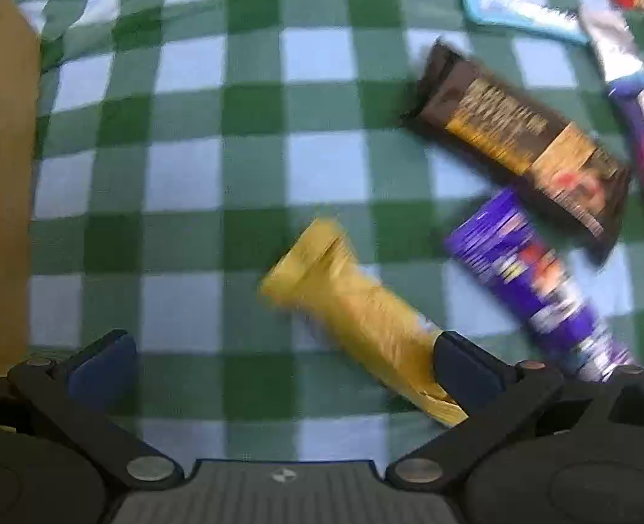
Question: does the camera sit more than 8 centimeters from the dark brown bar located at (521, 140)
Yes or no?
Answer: yes

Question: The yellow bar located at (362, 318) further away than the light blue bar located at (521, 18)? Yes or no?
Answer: no

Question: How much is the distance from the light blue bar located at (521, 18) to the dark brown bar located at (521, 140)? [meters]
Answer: 0.084

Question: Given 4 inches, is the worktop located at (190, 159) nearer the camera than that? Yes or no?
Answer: no

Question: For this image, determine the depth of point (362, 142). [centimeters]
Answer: 18.2

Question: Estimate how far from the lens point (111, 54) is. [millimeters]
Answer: 188

